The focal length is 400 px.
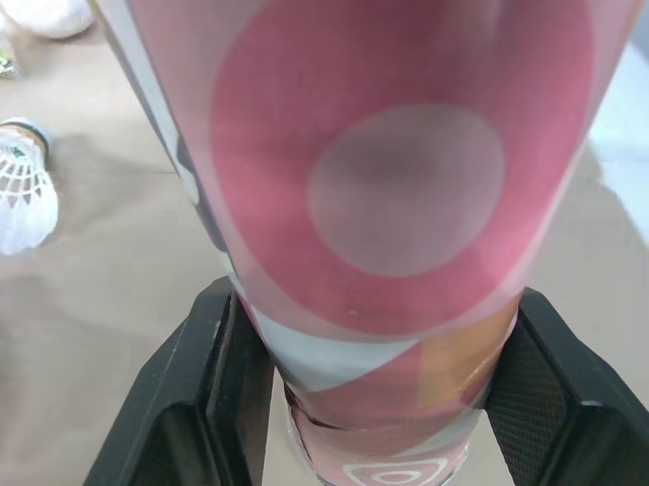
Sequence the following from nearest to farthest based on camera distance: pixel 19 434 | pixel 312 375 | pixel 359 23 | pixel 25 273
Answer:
pixel 359 23, pixel 312 375, pixel 19 434, pixel 25 273

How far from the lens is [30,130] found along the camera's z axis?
0.206m

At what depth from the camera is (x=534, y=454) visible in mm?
63

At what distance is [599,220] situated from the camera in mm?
190

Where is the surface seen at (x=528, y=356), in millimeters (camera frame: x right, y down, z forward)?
(34, 18, 65)

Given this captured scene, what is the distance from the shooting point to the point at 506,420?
0.071 m

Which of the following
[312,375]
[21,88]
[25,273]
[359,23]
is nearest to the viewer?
[359,23]

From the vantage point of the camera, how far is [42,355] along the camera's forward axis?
0.487ft

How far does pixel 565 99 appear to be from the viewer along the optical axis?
0.152 feet

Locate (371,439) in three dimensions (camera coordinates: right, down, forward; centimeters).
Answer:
(0.8, 3.4, 6.9)

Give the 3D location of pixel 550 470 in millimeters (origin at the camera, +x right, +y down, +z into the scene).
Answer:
(35, 35, 61)

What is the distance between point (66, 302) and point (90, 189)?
0.220ft

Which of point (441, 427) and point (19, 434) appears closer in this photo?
point (441, 427)

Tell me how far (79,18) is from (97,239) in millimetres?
219

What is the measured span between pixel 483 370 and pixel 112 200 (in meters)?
0.192

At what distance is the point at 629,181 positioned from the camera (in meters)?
0.207

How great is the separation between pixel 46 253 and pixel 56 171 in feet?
0.179

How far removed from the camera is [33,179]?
0.188 m

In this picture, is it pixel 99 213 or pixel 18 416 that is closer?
pixel 18 416

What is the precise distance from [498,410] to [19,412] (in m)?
0.154

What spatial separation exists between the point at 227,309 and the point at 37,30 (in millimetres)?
332

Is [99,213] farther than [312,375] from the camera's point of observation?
Yes

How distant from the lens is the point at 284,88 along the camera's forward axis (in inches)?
1.64
